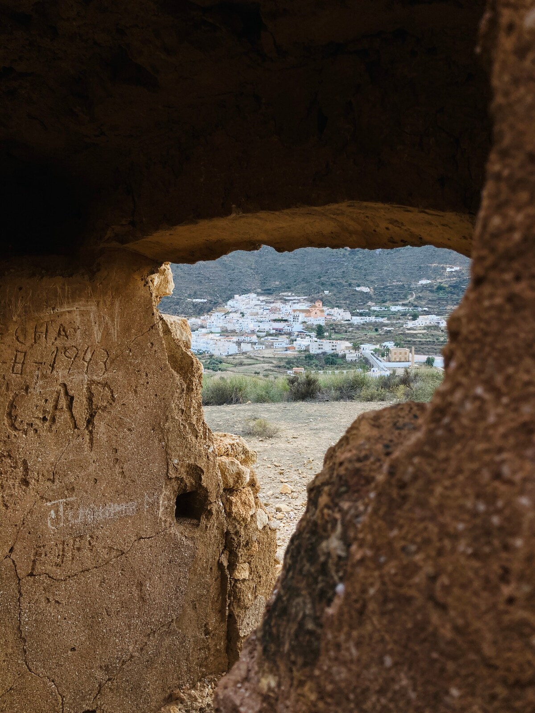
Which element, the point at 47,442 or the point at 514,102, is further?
the point at 47,442

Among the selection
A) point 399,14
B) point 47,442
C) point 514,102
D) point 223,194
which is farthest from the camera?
point 47,442

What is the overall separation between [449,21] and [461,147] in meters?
0.32

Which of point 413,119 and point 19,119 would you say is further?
point 19,119

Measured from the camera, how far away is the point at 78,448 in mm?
2395

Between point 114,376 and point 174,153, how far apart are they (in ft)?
3.41

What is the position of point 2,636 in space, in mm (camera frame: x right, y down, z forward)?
(-1072, 1135, 2199)

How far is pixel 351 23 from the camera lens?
1460 millimetres

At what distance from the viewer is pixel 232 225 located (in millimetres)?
2070

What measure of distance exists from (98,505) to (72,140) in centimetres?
154

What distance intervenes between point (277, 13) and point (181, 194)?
73 centimetres

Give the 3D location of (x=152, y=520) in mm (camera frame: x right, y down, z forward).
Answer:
(-549, 783, 2594)

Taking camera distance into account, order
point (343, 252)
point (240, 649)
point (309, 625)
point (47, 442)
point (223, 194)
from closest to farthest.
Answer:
point (309, 625) < point (223, 194) < point (47, 442) < point (240, 649) < point (343, 252)

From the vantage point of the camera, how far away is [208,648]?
2.80 meters

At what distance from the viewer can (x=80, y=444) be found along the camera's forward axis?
2402mm

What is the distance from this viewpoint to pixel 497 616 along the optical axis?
0.61 metres

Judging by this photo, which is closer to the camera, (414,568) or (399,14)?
(414,568)

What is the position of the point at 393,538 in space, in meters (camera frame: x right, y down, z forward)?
(0.16, 0.23, 0.70)

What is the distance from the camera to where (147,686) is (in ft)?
8.49

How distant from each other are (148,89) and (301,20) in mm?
575

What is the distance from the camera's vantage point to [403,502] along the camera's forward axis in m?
0.70

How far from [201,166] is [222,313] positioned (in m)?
18.2

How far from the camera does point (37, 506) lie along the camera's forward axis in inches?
89.7
